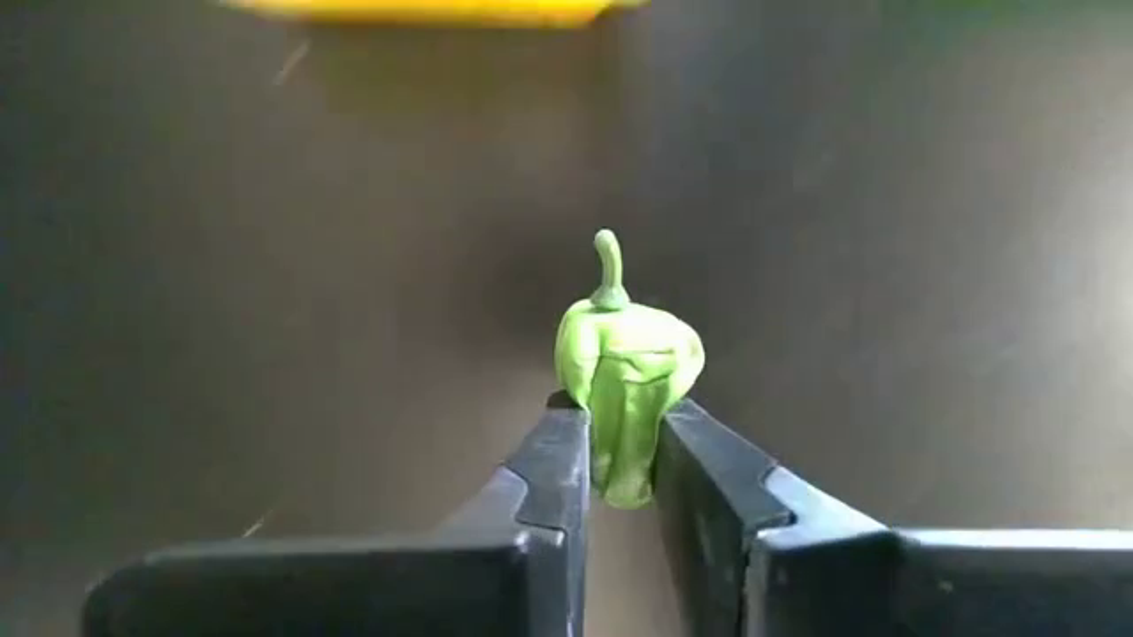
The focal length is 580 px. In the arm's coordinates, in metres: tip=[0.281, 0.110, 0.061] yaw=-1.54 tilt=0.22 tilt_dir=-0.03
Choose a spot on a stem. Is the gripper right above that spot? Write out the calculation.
Stem: at (611, 298)
Going straight down, the gripper lands at: (632, 417)
Gap right in the image ~ -0.004 m
Gap up in the image ~ 0.022 m
Image right, in the arm's axes = (cos(yaw), sin(yaw)) = (cos(-1.54), sin(-1.54)) = (0.031, -1.000)
Image up, in the arm's axes = (-sin(yaw), cos(yaw)) = (1.000, 0.031)
Move = gap right * image right + gap up * image up = -0.004 * (0.031, -1.000) + 0.022 * (1.000, 0.031) = (0.022, 0.005) m
New position = tip + move = (0.281, 0.110) + (0.022, 0.005) = (0.303, 0.115) m
Distance to move = sqrt(0.022**2 + 0.005**2) = 0.023 m
Lined up (within 0.02 m)? 0.023 >= 0.02, so no
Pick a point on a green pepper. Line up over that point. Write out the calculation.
Green pepper: at (627, 347)
Going straight down, the gripper lands at: (632, 417)
Gap right in the image ~ -0.002 m
Gap up in the image ~ 0.014 m
Image right, in the arm's axes = (cos(yaw), sin(yaw)) = (cos(-1.54), sin(-1.54)) = (0.031, -1.000)
Image up, in the arm's axes = (-sin(yaw), cos(yaw)) = (1.000, 0.031)
Move = gap right * image right + gap up * image up = -0.002 * (0.031, -1.000) + 0.014 * (1.000, 0.031) = (0.014, 0.002) m
New position = tip + move = (0.281, 0.110) + (0.014, 0.002) = (0.295, 0.112) m
Distance to move = sqrt(0.014**2 + 0.002**2) = 0.014 m
Lined up before the move (within 0.02 m)? 0.014 < 0.02, so yes
